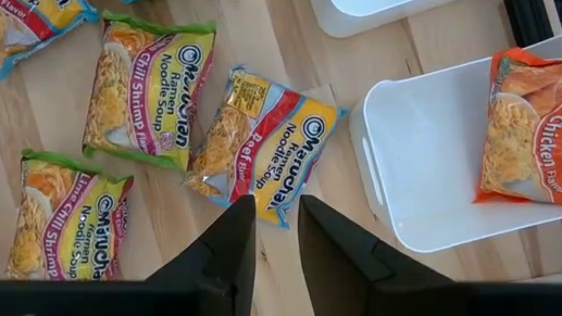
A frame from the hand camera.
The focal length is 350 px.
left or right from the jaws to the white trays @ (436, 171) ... Right
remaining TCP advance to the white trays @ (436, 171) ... 221 millimeters
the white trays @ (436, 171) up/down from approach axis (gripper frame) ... 82 millimeters down
